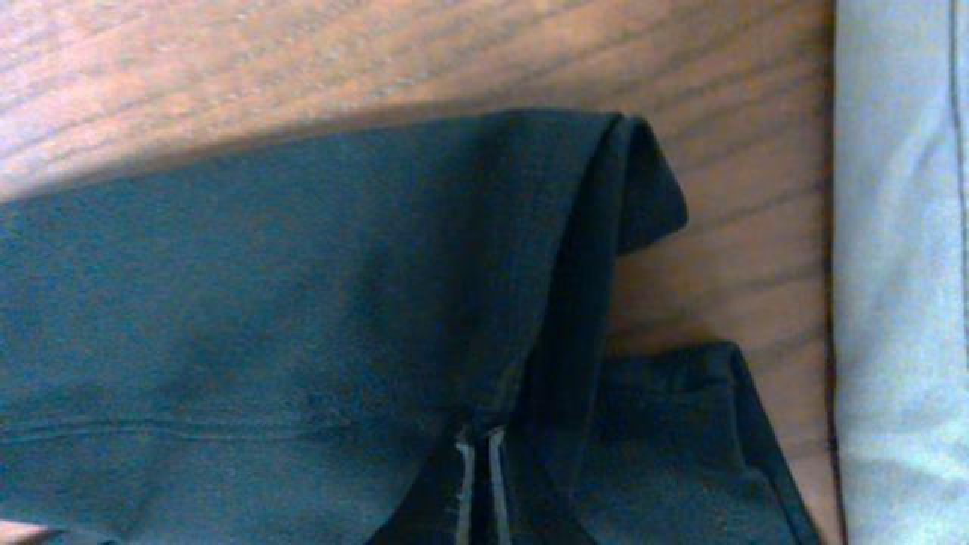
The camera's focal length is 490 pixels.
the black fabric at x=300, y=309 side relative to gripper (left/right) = left
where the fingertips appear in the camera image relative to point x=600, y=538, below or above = above
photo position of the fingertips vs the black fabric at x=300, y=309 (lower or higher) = lower
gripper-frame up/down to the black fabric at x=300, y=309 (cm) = up: 1.5
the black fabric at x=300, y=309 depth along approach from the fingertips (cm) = 2.9
